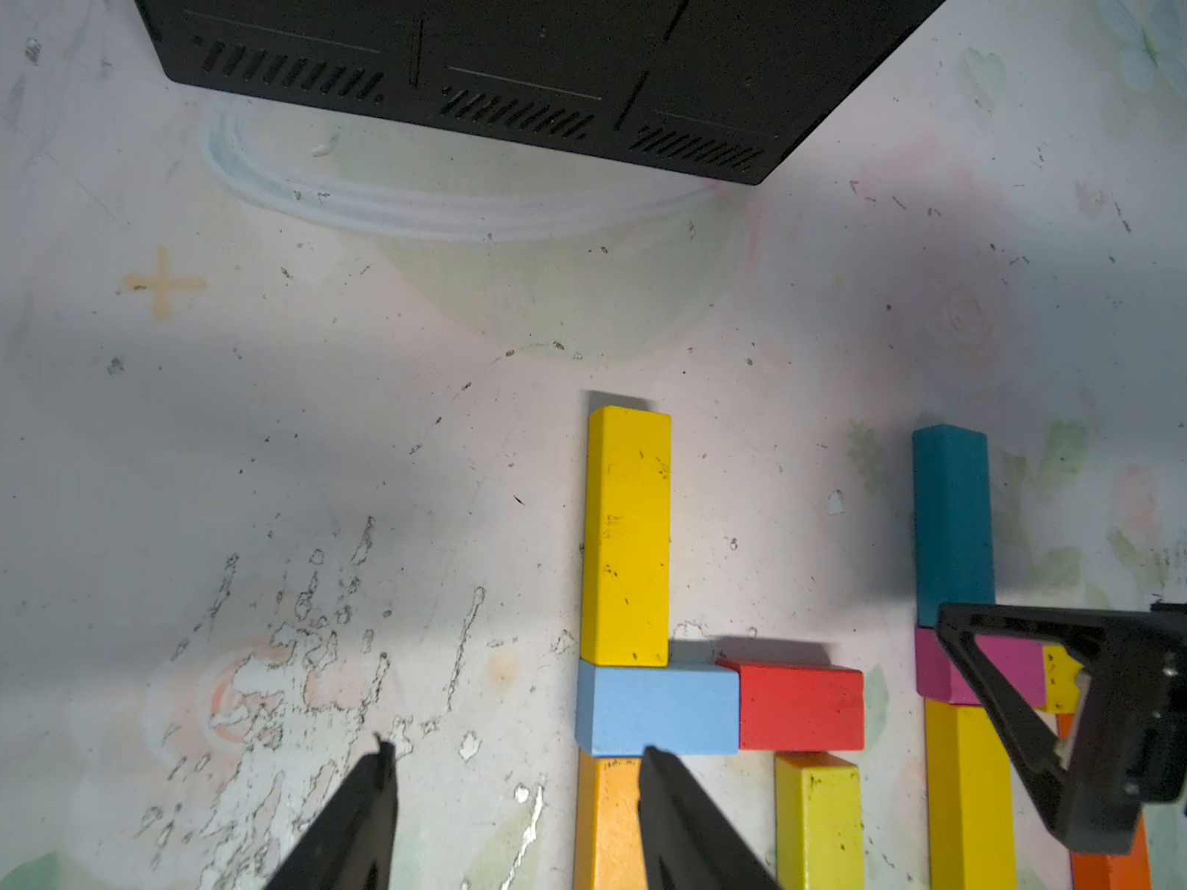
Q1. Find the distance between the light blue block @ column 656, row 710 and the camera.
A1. 18.0 cm.

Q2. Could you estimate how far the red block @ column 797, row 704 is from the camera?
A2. I'd say 19.6 cm.

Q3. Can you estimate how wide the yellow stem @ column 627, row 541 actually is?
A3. Maybe 3.3 cm.

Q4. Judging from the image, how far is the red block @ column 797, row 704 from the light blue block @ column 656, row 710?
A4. 6.2 cm or so.

